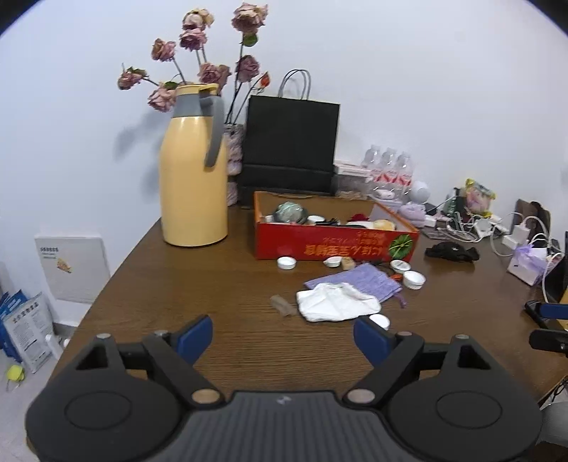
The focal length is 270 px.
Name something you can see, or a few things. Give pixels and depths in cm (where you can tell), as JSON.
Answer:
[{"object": "red cardboard box", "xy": [333, 245], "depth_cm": 47.2}, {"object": "small tan block", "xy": [347, 263], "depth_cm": 46.7}, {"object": "purple pouch", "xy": [358, 280]}, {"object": "yellow thermos jug", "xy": [193, 170], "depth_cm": 42.4}, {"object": "white cloth", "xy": [335, 302], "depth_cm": 35.6}]

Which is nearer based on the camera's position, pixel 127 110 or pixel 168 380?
pixel 168 380

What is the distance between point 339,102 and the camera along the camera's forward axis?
71.6cm

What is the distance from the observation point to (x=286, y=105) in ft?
2.046

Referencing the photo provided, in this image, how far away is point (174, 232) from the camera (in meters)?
0.473

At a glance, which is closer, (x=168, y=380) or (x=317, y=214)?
(x=168, y=380)

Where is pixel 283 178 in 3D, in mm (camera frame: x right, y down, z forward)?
(-6, -216, 711)

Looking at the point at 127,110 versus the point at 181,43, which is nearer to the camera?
the point at 181,43

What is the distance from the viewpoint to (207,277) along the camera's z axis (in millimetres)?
406

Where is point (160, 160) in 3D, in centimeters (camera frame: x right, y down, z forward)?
(-22.9, -17.8, 42.5)

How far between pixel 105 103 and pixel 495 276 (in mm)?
1258

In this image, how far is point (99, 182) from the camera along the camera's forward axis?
73.7 centimetres

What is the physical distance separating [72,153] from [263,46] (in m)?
0.754

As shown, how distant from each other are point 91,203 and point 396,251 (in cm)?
98.7

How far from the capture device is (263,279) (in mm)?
414

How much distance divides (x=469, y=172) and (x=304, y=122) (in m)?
0.735

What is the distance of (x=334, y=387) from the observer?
0.244 meters

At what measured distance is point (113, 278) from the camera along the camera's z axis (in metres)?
0.369
